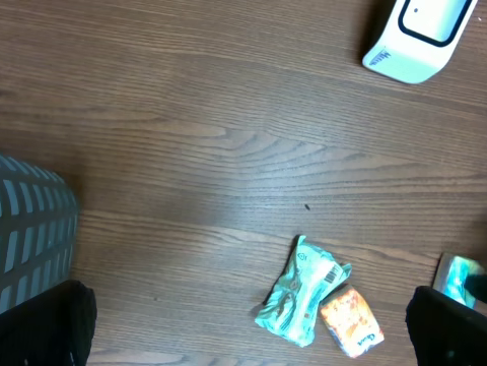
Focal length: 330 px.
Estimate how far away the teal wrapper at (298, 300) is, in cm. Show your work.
Physical size ≈ 11.0 cm
Opposite edges: (280, 335), (326, 252)
Apparent size = √((326 − 280)² + (335 − 252)²) = 95 px
Depth = focal length × physical size / apparent size = 330 × 11.0 / 95 = 38.2 cm
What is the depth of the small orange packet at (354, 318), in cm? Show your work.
Physical size ≈ 5.4 cm
Opposite edges: (332, 333), (369, 309)
Apparent size = √((369 − 332)² + (333 − 309)²) = 44 px
Depth = focal length × physical size / apparent size = 330 × 5.4 / 44 = 40.5 cm
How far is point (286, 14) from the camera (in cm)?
42.4
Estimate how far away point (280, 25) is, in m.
0.422
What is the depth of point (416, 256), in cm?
44.4
